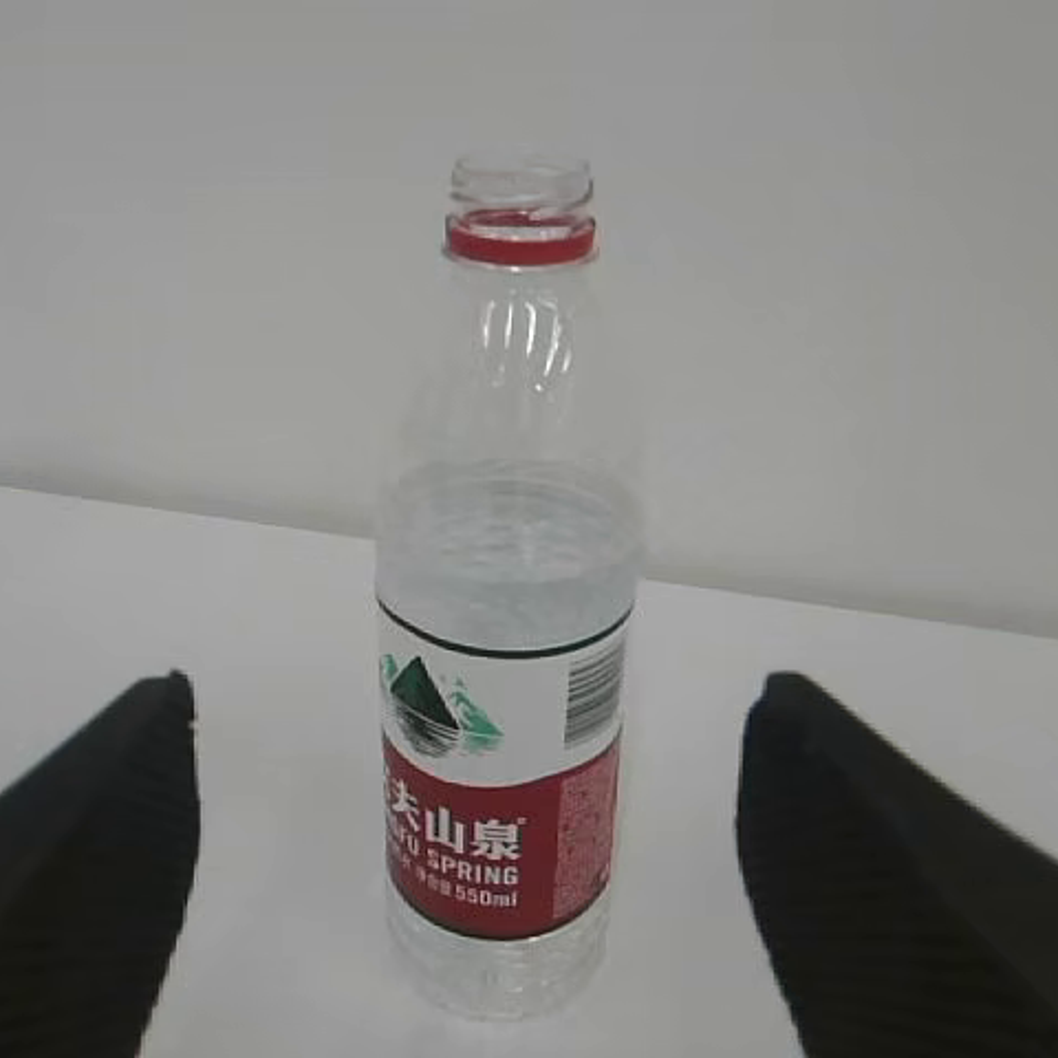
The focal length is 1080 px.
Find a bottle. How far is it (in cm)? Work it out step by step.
Location: (505, 512)
Edge pixels: (378, 588), (635, 588)
Apparent size = 635 − 378 = 257 px
True size ≈ 6.1 cm
Depth = focal length × true size / apparent size = 1080 × 6.1 / 257 = 25.6 cm
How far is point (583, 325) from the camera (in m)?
0.47
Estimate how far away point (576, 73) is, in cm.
42.0
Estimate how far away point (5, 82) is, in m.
0.48
